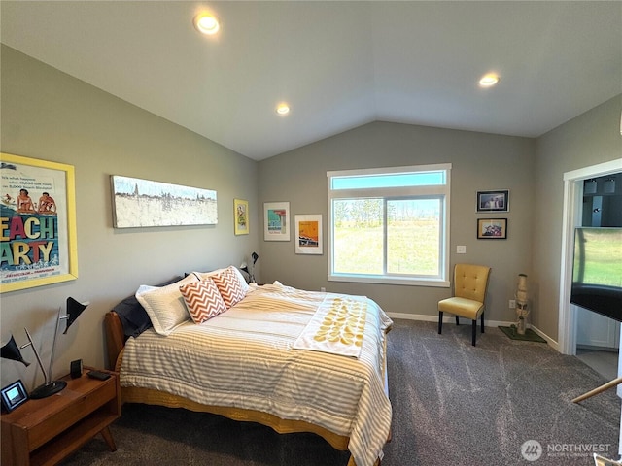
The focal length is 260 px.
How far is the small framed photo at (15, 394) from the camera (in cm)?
146.5
